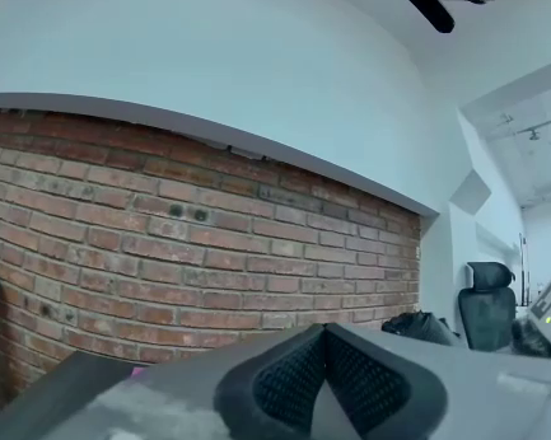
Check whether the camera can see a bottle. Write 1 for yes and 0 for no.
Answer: 0
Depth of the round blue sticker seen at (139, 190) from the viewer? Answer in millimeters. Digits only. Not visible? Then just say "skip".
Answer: skip
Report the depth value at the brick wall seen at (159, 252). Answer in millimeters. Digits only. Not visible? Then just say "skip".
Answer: 498
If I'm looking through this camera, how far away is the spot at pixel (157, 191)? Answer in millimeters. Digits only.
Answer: 521
